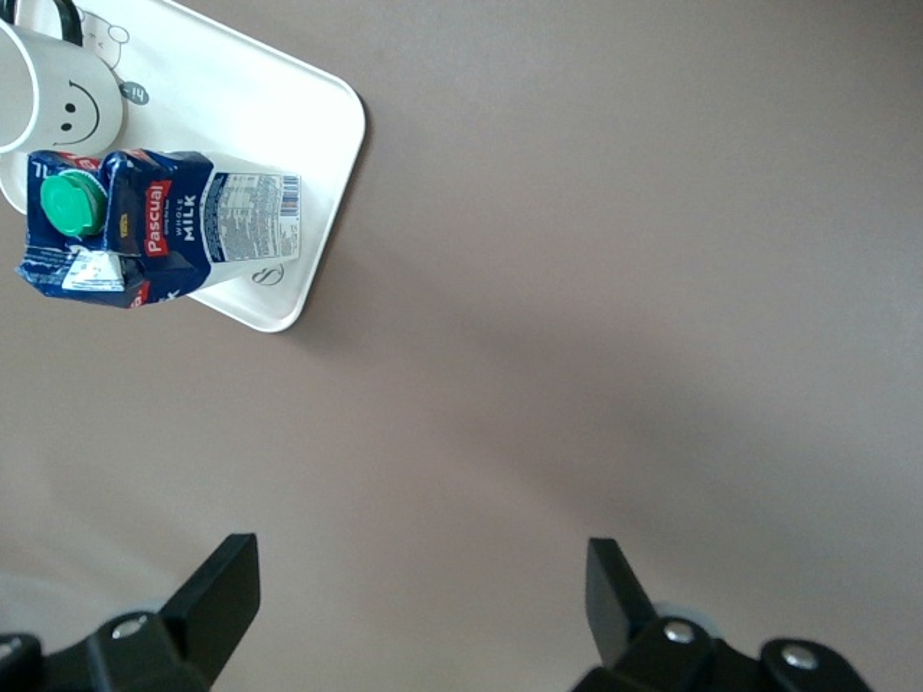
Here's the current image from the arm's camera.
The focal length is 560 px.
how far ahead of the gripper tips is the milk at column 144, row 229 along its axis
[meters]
0.167 m
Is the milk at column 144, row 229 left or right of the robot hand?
Left
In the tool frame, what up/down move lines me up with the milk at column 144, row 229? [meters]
0.109 m up
